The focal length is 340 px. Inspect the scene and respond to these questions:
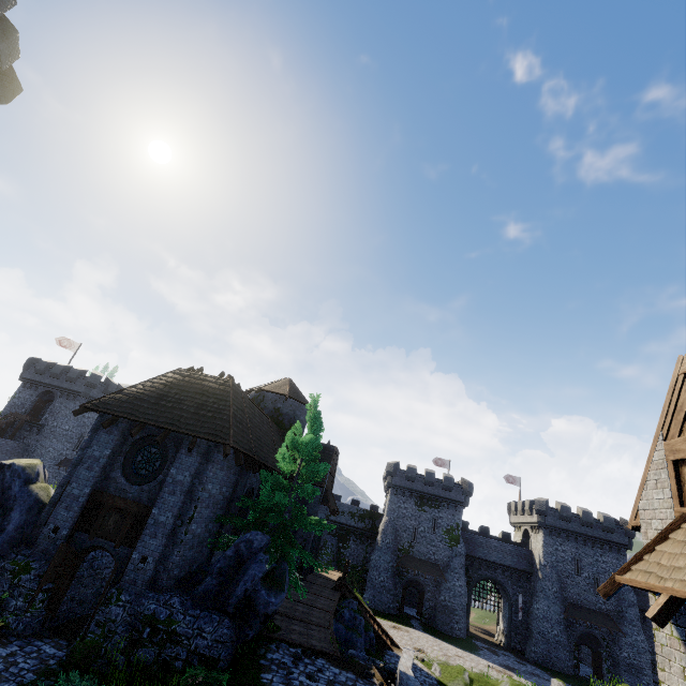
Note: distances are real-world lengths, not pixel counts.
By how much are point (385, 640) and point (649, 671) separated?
38.0m

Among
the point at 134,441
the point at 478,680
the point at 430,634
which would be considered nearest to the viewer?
the point at 134,441

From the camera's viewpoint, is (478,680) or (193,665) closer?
(193,665)

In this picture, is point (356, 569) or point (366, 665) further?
point (356, 569)

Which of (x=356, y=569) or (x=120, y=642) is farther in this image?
(x=356, y=569)

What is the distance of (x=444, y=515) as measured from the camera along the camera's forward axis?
45.8m

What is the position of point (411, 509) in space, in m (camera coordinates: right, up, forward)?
(9.18, -22.49, 46.28)

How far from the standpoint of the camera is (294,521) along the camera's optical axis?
1552 centimetres

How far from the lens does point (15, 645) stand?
1075cm

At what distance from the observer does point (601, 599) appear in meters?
40.7

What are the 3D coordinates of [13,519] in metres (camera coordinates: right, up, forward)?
(-12.57, -6.73, 13.09)

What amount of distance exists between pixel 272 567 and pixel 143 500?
575 centimetres

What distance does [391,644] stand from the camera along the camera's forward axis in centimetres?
2338

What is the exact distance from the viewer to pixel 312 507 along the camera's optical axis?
2369 centimetres

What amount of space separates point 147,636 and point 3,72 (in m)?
24.1

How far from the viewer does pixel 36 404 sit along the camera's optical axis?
148 ft

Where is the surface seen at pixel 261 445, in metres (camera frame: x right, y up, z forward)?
(-4.56, -5.70, 19.09)

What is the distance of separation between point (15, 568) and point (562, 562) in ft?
174

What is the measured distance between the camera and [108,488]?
13844mm

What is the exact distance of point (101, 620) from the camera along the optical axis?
37.2 feet

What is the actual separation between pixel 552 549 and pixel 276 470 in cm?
4224

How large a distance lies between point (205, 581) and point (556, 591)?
46.8m

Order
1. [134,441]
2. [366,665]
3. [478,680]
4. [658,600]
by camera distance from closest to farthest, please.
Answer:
[658,600] < [366,665] < [134,441] < [478,680]
